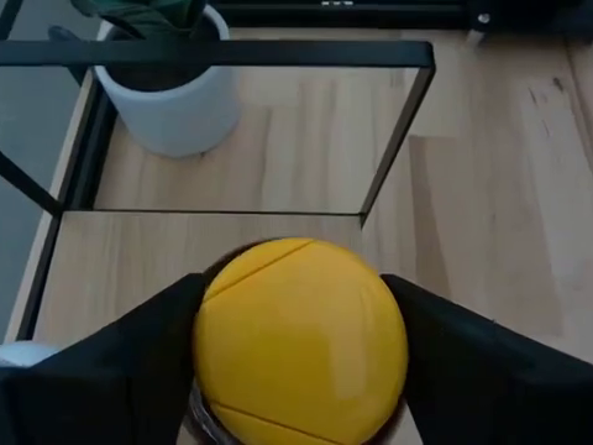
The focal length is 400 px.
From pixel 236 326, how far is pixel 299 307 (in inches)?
0.55

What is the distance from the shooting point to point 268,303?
3.38 inches

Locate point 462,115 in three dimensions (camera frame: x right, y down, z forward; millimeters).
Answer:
(134, -87, 337)

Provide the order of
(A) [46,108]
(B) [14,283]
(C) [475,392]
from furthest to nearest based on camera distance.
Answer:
(A) [46,108], (B) [14,283], (C) [475,392]

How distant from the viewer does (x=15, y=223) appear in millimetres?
1146

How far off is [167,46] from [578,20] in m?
0.36

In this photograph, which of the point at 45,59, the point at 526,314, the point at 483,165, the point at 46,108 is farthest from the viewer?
the point at 46,108

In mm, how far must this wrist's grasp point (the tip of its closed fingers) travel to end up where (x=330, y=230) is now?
140

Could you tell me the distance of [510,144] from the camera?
1.076 feet

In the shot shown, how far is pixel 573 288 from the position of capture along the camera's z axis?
28.5 cm

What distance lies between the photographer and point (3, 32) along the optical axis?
1.47 m

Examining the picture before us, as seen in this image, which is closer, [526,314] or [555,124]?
[526,314]

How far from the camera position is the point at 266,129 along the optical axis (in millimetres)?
328

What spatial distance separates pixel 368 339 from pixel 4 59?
0.15m

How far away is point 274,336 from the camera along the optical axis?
0.08m

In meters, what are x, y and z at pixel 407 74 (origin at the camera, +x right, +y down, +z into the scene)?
(0.094, -0.127, 0.352)

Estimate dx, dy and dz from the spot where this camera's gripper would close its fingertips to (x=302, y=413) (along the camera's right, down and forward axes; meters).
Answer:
(0.000, 0.018, -0.029)

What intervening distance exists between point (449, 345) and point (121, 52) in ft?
0.43

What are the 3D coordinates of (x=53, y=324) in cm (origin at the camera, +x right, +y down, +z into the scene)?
(-14.2, 6.0, 22.0)

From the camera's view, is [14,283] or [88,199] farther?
[14,283]

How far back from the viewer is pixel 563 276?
0.946 ft

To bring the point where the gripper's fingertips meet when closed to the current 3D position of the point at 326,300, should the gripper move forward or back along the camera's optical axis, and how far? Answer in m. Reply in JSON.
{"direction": "back", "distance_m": 0.024}

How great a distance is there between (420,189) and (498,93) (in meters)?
0.12

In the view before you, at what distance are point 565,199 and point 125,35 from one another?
323 mm

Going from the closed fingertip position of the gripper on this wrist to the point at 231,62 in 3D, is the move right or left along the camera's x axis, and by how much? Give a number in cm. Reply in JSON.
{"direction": "left", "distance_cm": 2.2}

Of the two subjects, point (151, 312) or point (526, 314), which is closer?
point (151, 312)

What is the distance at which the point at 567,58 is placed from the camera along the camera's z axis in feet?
1.18
